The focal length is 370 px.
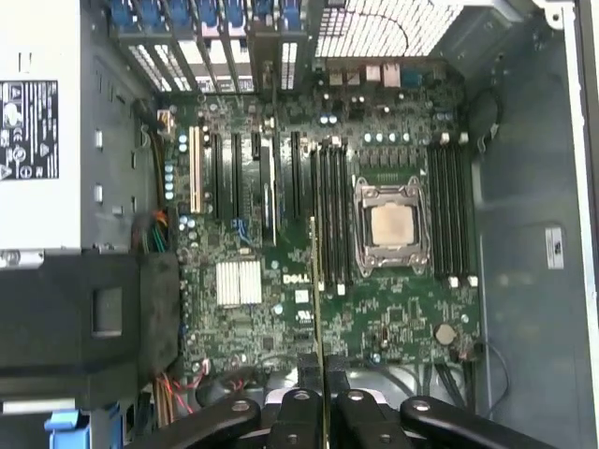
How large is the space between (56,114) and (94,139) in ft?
0.088

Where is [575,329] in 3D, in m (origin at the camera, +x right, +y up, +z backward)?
(0.197, -0.071, -0.260)

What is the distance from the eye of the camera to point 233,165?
1.238ft

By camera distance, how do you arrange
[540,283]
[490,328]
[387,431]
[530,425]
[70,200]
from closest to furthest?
[387,431] < [70,200] < [540,283] < [530,425] < [490,328]

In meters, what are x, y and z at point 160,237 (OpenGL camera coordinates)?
(-0.127, -0.007, -0.342)

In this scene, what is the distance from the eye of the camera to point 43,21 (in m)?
0.234

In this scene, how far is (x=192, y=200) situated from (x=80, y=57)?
0.508 ft

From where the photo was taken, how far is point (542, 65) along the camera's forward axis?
286mm

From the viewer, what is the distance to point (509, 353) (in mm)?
343

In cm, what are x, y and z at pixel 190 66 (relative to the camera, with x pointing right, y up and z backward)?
(-9.5, 14.4, -32.6)

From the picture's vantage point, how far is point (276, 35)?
0.923 ft

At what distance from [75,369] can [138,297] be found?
5.7 cm

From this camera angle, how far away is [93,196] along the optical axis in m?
0.248

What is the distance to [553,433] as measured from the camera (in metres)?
0.289

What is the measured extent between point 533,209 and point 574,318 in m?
0.091

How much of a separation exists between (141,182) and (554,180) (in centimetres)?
34.2

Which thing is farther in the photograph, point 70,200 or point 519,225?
point 519,225

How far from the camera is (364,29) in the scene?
312mm

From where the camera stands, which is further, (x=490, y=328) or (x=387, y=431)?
(x=490, y=328)

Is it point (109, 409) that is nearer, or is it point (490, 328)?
point (109, 409)

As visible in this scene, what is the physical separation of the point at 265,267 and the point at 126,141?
0.564ft

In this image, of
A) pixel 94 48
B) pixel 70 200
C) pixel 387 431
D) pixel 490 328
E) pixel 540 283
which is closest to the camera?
pixel 387 431

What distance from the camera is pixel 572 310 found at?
0.263 metres
